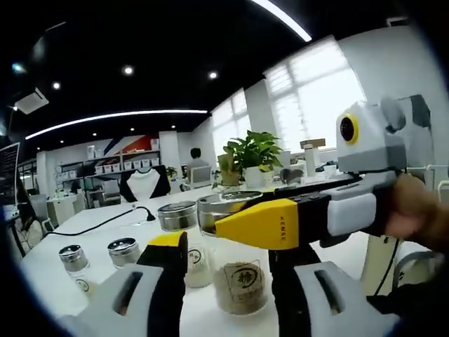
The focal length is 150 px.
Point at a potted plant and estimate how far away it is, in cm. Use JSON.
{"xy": [255, 152], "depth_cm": 85.4}
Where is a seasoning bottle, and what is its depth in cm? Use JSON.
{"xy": [177, 217], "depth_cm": 15.7}
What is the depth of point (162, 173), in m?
1.14
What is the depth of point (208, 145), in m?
4.81
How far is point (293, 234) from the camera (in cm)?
6.5
